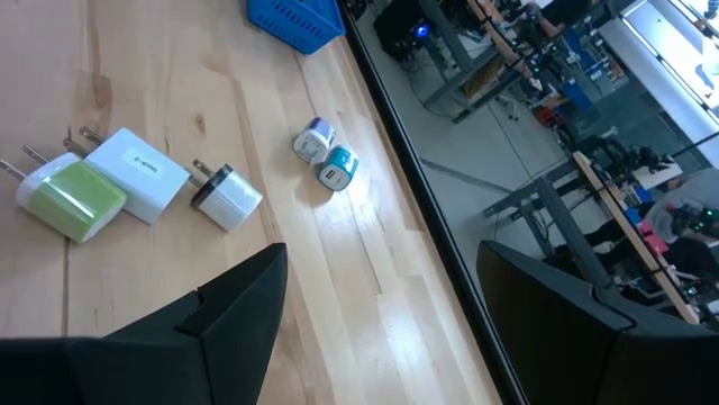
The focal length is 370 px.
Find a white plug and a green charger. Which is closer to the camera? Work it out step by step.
White plug: pixel (228, 198), depth ≈ 23.6 cm
Green charger: pixel (65, 192), depth ≈ 17.1 cm
Depths: 17.1 < 23.6
Closer to the camera: green charger
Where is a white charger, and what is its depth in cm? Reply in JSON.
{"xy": [151, 178], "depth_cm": 21.1}
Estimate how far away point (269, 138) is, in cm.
33.7
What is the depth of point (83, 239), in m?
0.182
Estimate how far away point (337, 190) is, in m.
0.359
